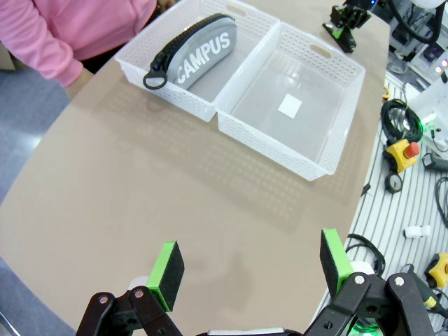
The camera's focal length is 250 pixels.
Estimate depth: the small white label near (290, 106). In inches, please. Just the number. 19.2
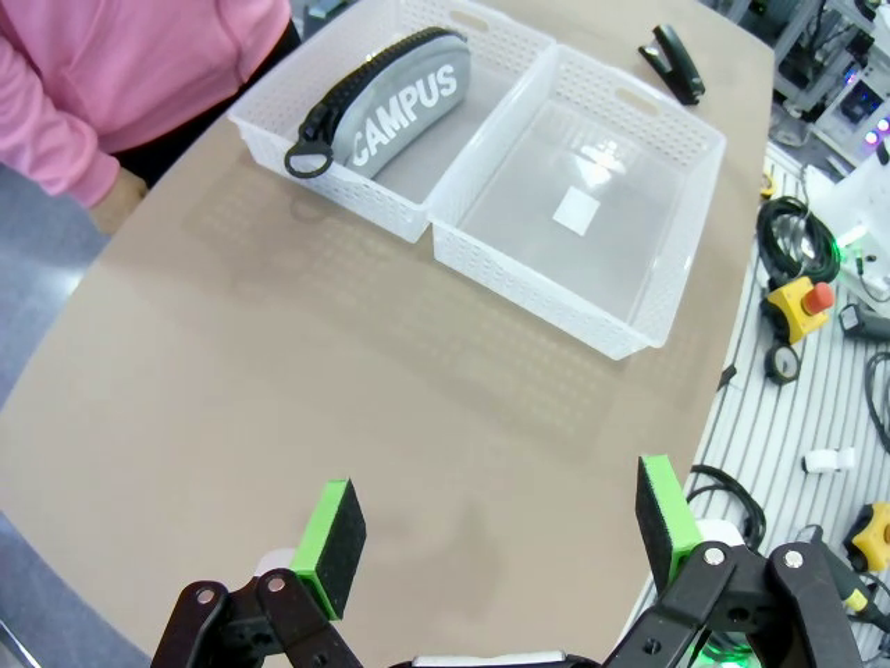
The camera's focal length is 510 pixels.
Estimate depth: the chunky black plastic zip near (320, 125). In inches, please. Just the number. 15.6
